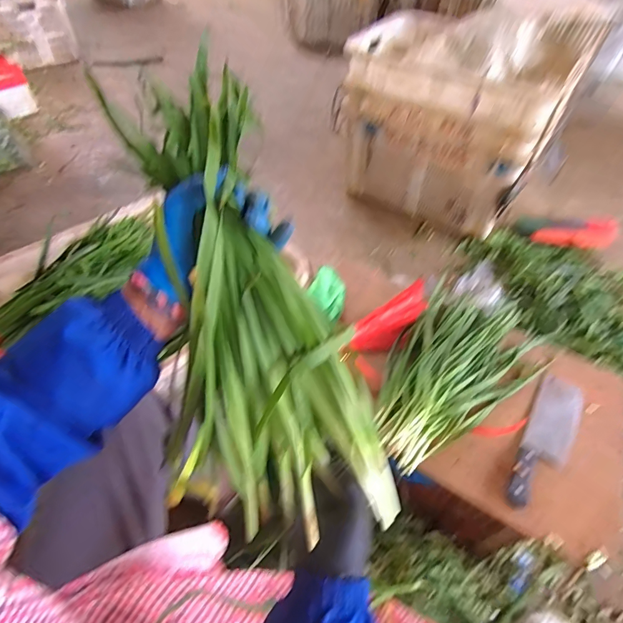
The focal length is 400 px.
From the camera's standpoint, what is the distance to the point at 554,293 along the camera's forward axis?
112.5 centimetres

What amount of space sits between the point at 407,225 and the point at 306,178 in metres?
0.49

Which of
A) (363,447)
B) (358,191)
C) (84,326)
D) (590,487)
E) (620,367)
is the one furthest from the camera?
(358,191)

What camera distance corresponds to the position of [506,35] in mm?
1270

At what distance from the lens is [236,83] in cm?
37.2

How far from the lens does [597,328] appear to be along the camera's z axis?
3.372 feet

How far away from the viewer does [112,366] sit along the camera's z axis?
310 mm

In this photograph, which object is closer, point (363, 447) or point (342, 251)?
point (363, 447)

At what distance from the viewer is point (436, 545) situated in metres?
0.73

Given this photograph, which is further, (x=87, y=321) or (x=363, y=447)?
(x=363, y=447)

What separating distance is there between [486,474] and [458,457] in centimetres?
4.5

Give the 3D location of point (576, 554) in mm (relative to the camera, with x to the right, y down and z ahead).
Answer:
(362, 332, 544)

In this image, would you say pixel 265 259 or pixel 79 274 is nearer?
pixel 265 259

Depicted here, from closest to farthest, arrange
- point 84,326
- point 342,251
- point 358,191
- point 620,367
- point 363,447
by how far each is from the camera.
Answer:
point 84,326
point 363,447
point 620,367
point 342,251
point 358,191

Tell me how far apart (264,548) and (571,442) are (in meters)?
0.54

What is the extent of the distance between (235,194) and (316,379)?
170mm

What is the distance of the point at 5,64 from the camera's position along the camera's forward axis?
6.099ft

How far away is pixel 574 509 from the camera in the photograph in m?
0.57

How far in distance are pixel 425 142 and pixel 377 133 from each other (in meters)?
0.17

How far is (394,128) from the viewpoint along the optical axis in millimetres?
1315

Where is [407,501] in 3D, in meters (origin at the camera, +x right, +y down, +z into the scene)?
(0.184, 0.362, 0.758)

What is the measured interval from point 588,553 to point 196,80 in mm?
741

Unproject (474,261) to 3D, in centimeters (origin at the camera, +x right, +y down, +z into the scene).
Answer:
(55.6, -17.0, 136.0)
